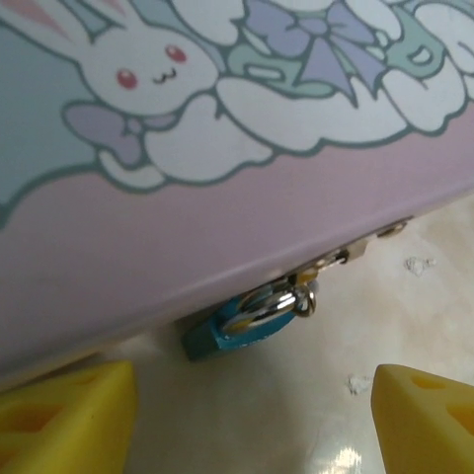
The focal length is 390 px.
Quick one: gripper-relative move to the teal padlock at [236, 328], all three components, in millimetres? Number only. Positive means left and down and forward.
(4, -13, 4)
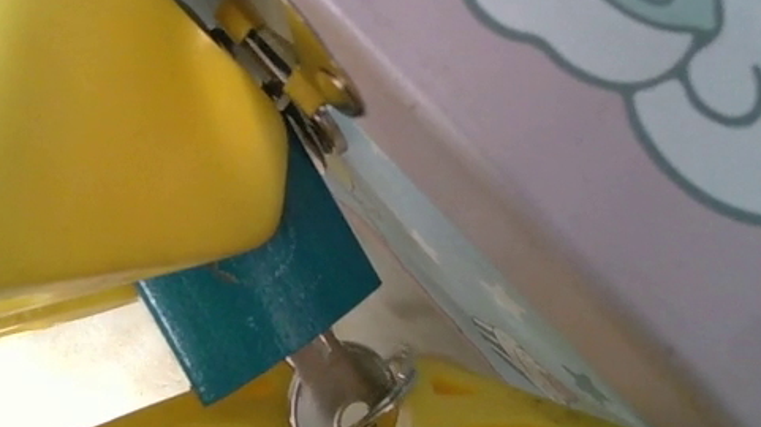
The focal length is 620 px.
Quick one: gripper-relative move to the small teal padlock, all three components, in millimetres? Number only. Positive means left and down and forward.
(10, -30, -15)
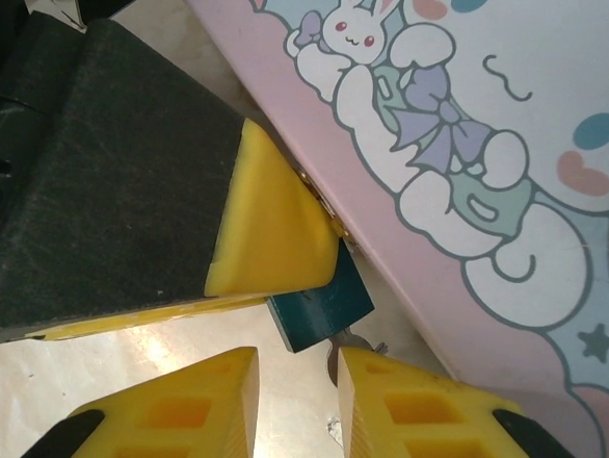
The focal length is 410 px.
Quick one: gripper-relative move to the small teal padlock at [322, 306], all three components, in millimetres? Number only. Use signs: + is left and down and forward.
(-6, -7, 13)
